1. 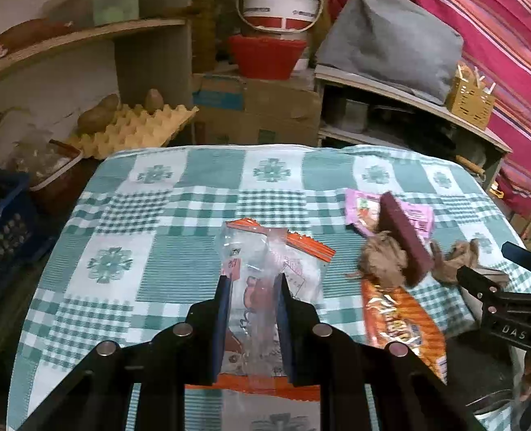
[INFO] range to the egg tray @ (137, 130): 522mm
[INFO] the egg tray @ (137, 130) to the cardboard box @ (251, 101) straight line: 303mm
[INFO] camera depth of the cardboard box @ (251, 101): 623mm
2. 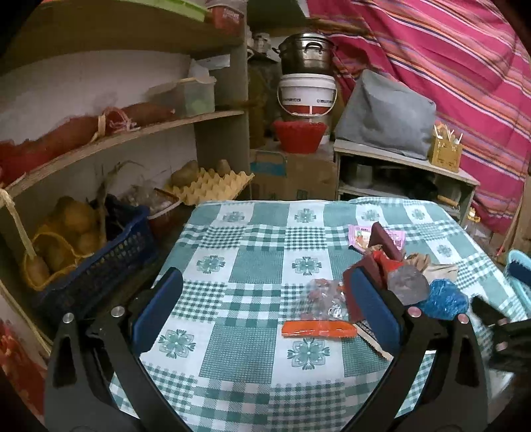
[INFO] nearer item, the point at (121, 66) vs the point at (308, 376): The point at (308, 376)
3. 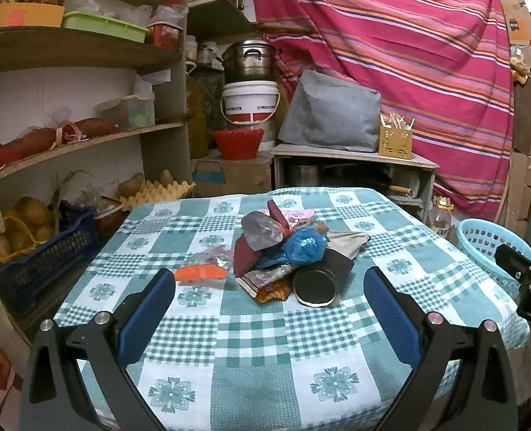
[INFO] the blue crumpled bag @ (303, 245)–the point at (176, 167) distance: 840mm
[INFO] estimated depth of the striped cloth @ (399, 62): 918mm
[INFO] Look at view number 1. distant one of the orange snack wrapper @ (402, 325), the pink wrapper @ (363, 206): The pink wrapper
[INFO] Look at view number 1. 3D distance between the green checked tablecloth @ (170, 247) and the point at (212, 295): 66mm
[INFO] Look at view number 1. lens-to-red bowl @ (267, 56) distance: 594mm
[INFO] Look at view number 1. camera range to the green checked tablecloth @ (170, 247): 226mm
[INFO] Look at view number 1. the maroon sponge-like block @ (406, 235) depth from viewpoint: 191mm
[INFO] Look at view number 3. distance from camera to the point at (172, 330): 237mm
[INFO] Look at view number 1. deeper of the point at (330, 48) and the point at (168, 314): The point at (330, 48)
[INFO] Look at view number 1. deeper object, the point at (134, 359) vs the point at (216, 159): The point at (216, 159)
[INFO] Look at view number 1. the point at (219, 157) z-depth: 335mm
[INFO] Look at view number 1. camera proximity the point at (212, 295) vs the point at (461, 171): The point at (212, 295)
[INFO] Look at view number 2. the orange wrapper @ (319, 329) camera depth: 194mm
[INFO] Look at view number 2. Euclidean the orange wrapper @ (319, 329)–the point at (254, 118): 898mm
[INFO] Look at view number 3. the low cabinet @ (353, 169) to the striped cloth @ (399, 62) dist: 715mm
